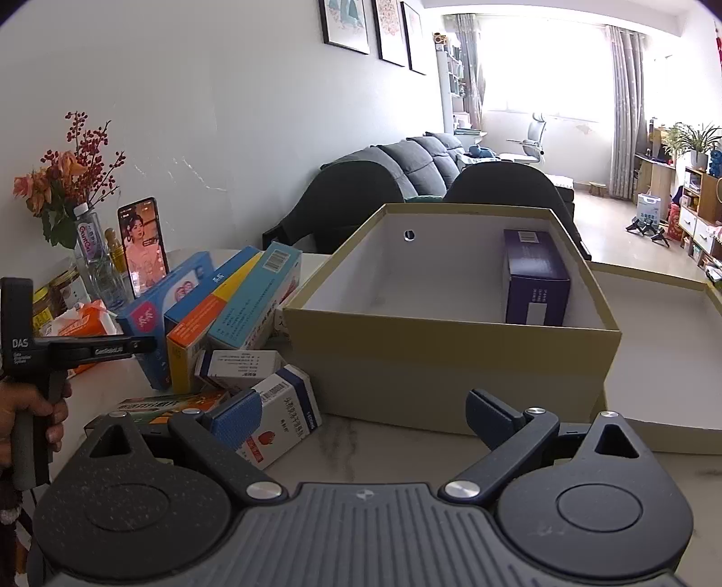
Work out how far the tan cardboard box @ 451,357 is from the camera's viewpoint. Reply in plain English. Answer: From the lens, the tan cardboard box @ 451,357 is about 0.225 m away.
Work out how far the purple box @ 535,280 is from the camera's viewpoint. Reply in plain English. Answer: From the lens, the purple box @ 535,280 is about 0.312 m away.
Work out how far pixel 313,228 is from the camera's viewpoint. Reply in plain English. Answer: From the lens, pixel 313,228 is about 1.336 m away.
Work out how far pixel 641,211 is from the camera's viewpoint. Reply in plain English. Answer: From the lens, pixel 641,211 is about 2.397 m away.
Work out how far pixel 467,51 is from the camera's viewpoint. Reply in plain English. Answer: From the lens, pixel 467,51 is about 3.258 m away.
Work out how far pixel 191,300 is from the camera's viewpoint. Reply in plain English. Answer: From the lens, pixel 191,300 is about 0.327 m away.
